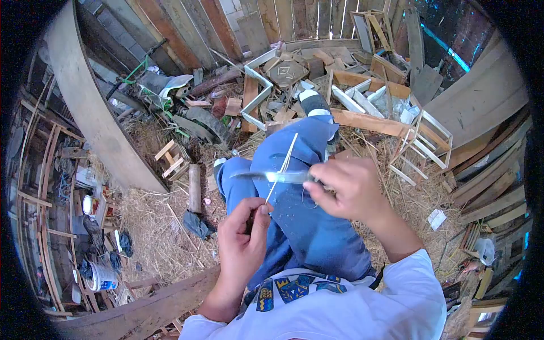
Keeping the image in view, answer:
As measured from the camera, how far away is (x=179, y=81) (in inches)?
23.82

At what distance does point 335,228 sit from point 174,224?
1.09m

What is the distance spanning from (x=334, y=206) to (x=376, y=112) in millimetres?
893

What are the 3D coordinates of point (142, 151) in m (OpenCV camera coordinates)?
(-0.978, -0.160, 1.037)

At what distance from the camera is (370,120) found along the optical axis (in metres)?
0.83

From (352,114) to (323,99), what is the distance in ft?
0.78

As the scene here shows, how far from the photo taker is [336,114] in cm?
88.2

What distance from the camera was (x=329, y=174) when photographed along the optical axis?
0.22 meters

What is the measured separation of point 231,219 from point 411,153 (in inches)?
43.22

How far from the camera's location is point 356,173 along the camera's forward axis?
0.693 feet

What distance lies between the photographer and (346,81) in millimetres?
1005

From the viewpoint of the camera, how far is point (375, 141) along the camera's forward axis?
86.5 cm

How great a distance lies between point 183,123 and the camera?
1014 millimetres

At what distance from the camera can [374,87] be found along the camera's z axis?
96.7cm

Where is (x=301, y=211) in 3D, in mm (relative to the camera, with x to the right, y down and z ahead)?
(52, 72, 313)

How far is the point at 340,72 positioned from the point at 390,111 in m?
0.43

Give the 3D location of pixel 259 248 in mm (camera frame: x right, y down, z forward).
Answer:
(-19, 102, 220)
